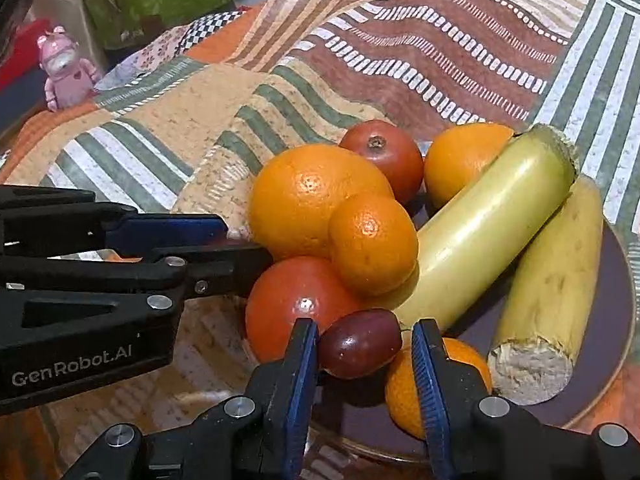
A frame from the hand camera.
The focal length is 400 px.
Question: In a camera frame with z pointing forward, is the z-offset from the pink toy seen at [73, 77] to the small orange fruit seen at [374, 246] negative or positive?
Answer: negative

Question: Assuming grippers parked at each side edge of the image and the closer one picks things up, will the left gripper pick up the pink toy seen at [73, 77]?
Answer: yes

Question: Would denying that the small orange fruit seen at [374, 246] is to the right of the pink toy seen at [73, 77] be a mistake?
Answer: yes

